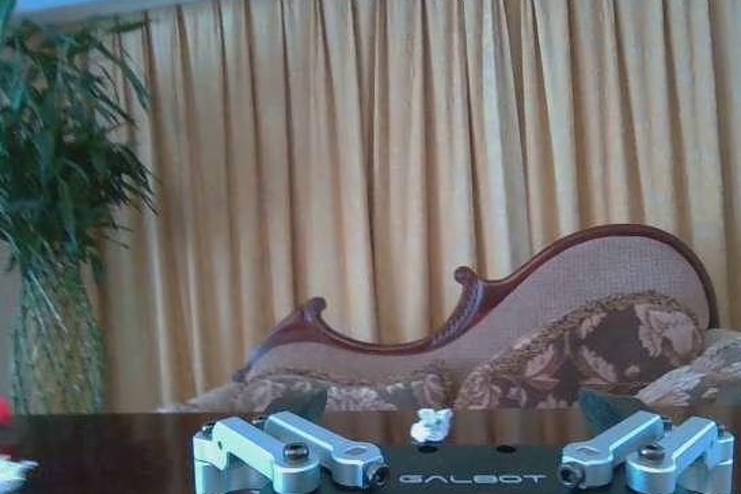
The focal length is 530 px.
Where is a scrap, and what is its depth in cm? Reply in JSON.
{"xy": [430, 425], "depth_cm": 56.2}
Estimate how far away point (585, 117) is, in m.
2.309
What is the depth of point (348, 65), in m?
2.420
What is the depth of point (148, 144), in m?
2.633
